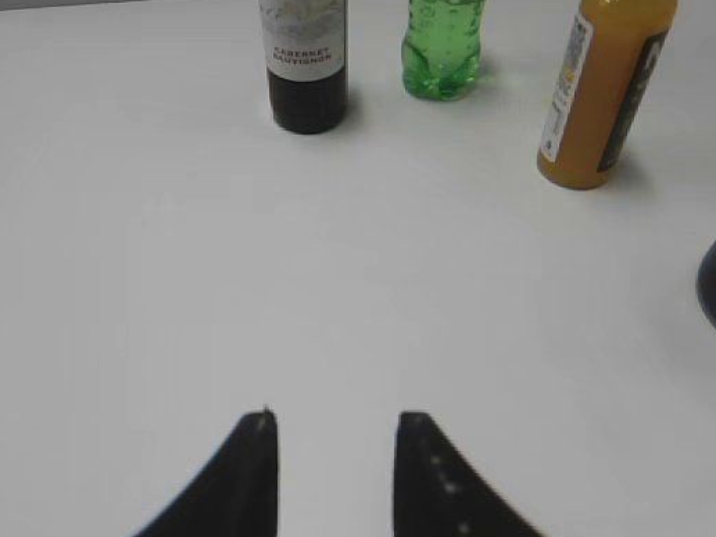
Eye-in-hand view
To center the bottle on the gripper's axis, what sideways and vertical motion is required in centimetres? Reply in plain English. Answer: 16.8 cm right and 4.2 cm up, then it's aligned.
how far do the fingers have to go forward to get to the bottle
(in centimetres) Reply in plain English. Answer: Around 33.8 cm forward.
